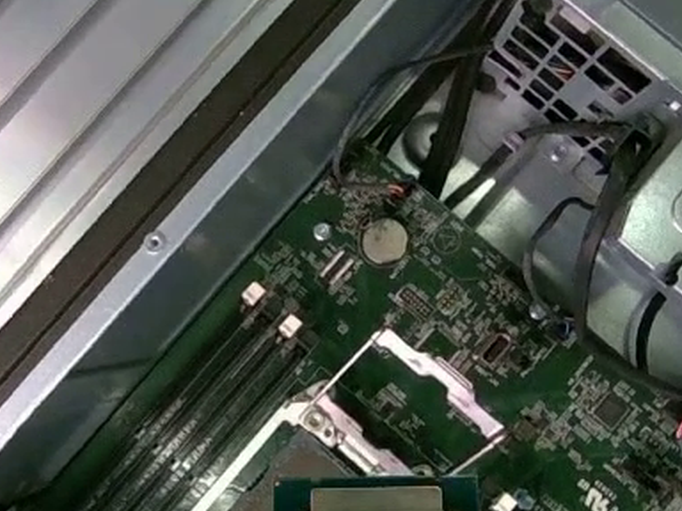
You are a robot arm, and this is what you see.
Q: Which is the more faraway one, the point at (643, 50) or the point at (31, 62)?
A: the point at (31, 62)
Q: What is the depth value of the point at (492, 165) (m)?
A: 0.331 metres
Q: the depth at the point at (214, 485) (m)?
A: 0.300 metres
